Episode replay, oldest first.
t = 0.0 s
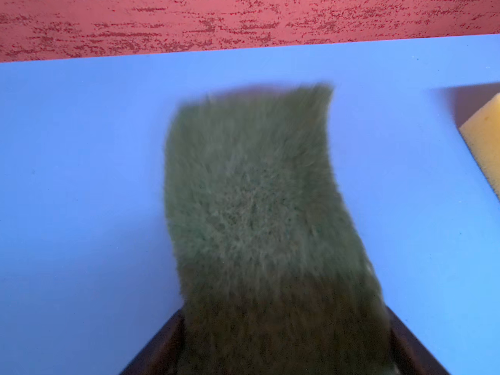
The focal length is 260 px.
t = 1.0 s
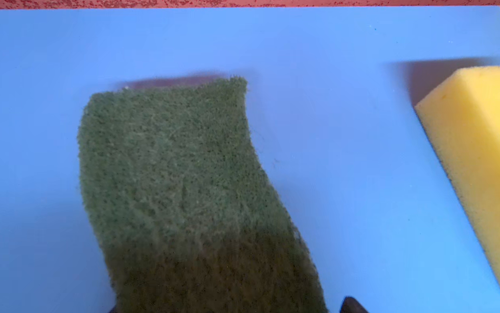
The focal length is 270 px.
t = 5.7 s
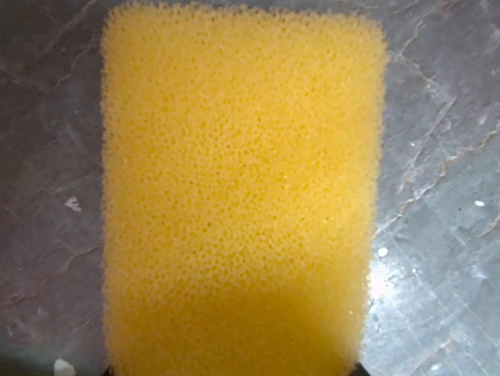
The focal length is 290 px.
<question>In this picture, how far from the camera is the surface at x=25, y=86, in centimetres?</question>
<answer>9.6</answer>
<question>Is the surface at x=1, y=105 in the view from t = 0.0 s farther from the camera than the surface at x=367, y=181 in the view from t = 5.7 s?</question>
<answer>Yep</answer>
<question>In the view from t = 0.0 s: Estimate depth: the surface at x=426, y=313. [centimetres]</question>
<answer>10.6</answer>
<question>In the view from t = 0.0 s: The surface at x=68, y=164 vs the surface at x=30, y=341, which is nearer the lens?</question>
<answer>surface at x=30, y=341</answer>
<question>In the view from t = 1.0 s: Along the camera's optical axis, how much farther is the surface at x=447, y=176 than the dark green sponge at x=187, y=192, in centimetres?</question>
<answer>4.5</answer>
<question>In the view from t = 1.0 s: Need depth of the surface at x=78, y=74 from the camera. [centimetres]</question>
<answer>13.4</answer>
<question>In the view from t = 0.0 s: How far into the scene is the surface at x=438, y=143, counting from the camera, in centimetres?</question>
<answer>13.9</answer>
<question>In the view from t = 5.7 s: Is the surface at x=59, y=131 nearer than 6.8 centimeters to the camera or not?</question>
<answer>Nope</answer>
